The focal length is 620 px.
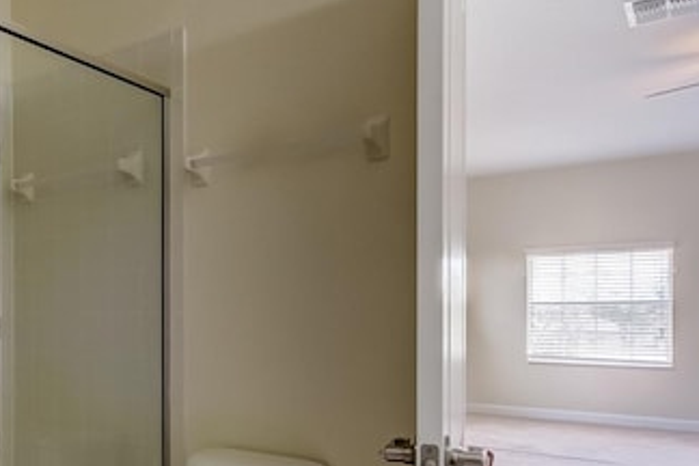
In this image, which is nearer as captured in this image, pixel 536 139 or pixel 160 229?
pixel 160 229

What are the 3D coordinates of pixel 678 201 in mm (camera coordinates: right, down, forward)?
(2843, -231, 6136)

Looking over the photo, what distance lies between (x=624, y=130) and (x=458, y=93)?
175 inches

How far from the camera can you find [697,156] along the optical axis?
612 centimetres

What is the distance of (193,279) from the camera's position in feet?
6.49

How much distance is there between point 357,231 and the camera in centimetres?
176

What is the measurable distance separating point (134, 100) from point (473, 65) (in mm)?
2342

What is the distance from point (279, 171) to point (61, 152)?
778mm

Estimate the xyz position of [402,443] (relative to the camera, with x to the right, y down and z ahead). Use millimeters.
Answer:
(81, 341, 1002)

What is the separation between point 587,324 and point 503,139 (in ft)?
7.17

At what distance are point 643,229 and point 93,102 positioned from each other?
548cm

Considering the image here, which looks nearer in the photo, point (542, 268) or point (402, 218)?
point (402, 218)

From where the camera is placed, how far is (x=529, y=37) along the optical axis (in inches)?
138

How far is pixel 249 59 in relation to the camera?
1.96 meters

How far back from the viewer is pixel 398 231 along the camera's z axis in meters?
1.71

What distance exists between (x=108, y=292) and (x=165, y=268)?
213 millimetres

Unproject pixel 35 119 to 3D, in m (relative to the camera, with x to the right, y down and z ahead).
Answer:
(-1.01, -0.36, 1.93)

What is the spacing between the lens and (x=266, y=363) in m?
1.83

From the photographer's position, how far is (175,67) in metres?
2.08

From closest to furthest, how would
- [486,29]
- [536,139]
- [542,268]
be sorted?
[486,29]
[536,139]
[542,268]

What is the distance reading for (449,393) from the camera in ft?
3.72

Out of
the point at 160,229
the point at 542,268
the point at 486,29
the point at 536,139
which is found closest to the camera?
the point at 160,229

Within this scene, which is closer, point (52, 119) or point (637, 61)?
point (52, 119)
